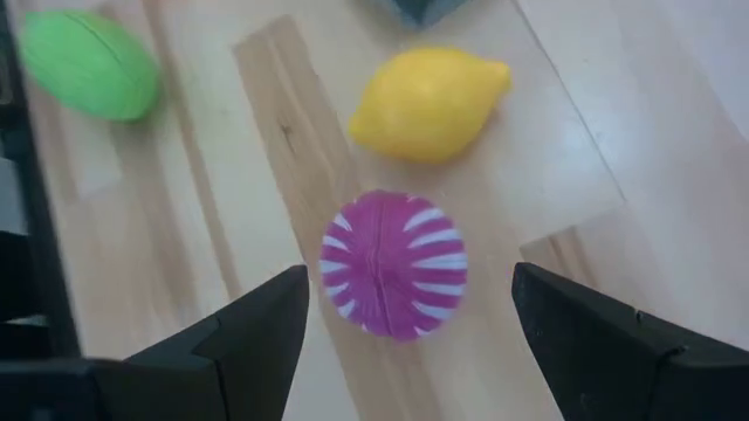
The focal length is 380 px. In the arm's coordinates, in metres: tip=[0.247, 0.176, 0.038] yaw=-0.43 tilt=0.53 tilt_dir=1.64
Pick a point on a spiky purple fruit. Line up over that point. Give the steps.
Spiky purple fruit: pixel (393, 266)
Spot straight below the gripper: (420, 274)
Error right in the picture: about -0.009 m
Error up in the picture: about 0.003 m
Picture right, in the arm's axes = (cos(yaw), sin(yaw)) = (cos(-0.43), sin(-0.43)) = (0.909, -0.417)
Picture up, in the arm's axes = (-sin(yaw), cos(yaw)) = (0.417, 0.909)
Move = error right * picture right + error up * picture up = -0.009 * (0.909, -0.417) + 0.003 * (0.417, 0.909) = (-0.007, 0.006) m
Target = tip + move = (0.247, 0.176) + (-0.007, 0.006) = (0.240, 0.182) m
Length of the move = sqrt((-0.007)^2 + 0.006^2) = 0.009 m
Already lined up (within 0.02 m)? 0.009 < 0.02, so yes
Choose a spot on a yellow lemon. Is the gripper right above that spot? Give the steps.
Yellow lemon: pixel (430, 102)
Spot straight below the gripper: (420, 274)
Error right in the picture: about 0.003 m
Error up in the picture: about 0.059 m
Picture right, in the arm's axes = (cos(yaw), sin(yaw)) = (cos(-0.43), sin(-0.43)) = (0.909, -0.417)
Picture up, in the arm's axes = (-sin(yaw), cos(yaw)) = (0.417, 0.909)
Move = error right * picture right + error up * picture up = 0.003 * (0.909, -0.417) + 0.059 * (0.417, 0.909) = (0.027, 0.052) m
Target = tip + move = (0.247, 0.176) + (0.027, 0.052) = (0.274, 0.228) m
Length of the move = sqrt(0.027^2 + 0.052^2) = 0.059 m
Lined up (within 0.02 m)? 0.059 >= 0.02, so no
